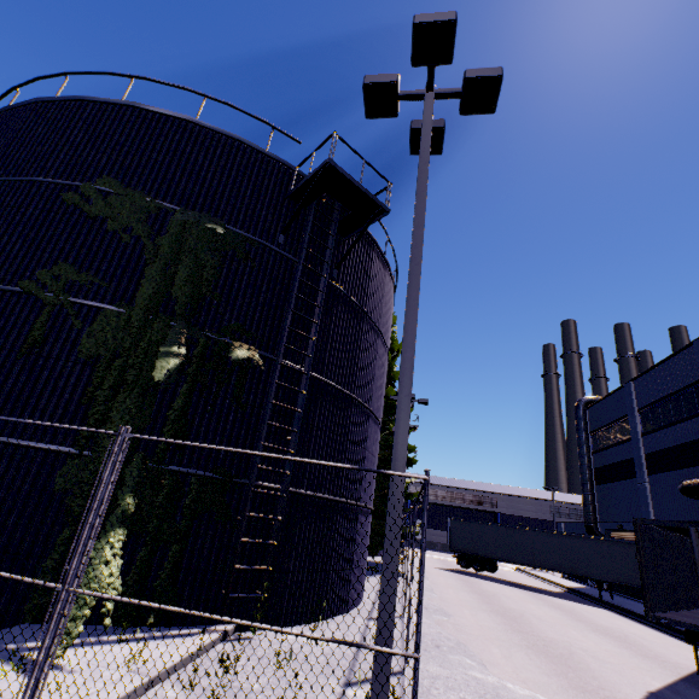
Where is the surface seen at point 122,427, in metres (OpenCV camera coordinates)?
(-2.69, 0.93, 4.48)

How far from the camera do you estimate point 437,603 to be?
15559 millimetres

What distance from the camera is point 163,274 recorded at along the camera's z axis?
29.7 feet

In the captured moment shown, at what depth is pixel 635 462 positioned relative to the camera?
2861 centimetres

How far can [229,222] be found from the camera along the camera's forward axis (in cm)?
1035

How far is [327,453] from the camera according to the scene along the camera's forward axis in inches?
428

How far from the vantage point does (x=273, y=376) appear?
31.3 feet

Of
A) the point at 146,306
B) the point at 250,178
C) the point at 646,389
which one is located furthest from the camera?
the point at 646,389

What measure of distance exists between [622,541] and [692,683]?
51.4 feet

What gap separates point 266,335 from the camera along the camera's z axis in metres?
10.1

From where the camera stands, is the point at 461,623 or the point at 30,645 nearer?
the point at 30,645

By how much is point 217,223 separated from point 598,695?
1355 cm

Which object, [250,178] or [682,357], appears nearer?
[250,178]

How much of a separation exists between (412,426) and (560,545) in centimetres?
1421

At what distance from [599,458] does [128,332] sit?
38.5m

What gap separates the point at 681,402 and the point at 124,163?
3166 centimetres

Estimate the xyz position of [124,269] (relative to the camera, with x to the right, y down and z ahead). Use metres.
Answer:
(-5.26, -1.86, 8.89)

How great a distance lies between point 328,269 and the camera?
452 inches

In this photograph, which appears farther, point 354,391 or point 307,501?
point 354,391

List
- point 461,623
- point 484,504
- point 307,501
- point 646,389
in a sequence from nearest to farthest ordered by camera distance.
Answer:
point 307,501 → point 461,623 → point 646,389 → point 484,504

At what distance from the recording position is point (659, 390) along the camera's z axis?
1059 inches

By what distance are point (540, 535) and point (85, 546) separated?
97.9 ft

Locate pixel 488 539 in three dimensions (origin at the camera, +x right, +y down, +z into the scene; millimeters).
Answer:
(10380, 14270, 29278)
